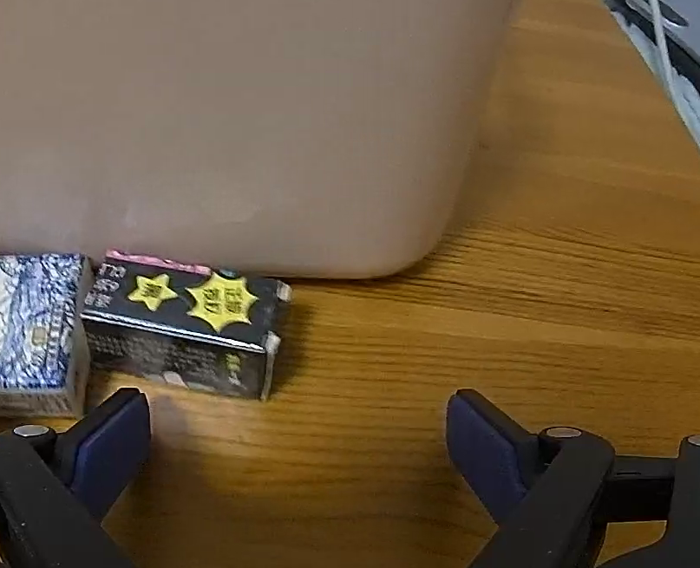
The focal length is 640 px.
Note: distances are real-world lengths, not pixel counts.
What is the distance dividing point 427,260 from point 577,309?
0.173 feet

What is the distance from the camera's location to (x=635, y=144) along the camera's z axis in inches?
10.88

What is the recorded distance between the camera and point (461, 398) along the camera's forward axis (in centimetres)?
13.1

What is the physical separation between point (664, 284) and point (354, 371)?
0.12m

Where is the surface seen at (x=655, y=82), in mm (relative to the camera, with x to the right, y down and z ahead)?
(174, -110, 324)

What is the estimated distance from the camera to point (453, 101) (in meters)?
0.15

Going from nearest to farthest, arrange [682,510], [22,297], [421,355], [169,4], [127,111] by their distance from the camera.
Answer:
[682,510] < [169,4] < [127,111] < [22,297] < [421,355]

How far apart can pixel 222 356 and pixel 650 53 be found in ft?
1.58

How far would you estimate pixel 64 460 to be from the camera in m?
0.10

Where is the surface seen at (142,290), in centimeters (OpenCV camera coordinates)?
(-5.4, 0.2, 16.3)

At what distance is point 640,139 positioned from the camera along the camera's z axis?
0.28 m

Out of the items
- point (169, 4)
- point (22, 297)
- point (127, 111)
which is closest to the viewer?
point (169, 4)

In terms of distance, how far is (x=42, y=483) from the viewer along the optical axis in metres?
0.08

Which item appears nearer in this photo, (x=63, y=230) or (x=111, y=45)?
(x=111, y=45)

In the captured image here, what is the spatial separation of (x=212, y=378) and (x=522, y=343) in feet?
0.30

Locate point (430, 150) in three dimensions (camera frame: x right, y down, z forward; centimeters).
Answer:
(2.0, -3.3, 15.6)

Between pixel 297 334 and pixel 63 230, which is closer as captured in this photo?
pixel 63 230

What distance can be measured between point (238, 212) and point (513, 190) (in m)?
0.12

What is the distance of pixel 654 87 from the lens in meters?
0.32

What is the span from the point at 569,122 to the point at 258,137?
188mm

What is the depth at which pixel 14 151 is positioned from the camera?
14.3 centimetres

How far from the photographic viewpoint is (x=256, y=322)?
0.526 feet

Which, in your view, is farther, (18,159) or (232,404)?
(232,404)
